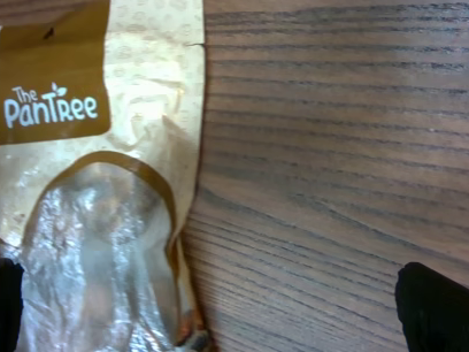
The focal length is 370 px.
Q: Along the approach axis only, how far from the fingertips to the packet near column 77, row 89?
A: About 9.2 centimeters.
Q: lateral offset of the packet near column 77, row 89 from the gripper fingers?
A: My estimate is 6.5 centimeters left.
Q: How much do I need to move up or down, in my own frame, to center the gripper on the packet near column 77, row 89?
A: That's 2.3 centimeters up, gripper frame.
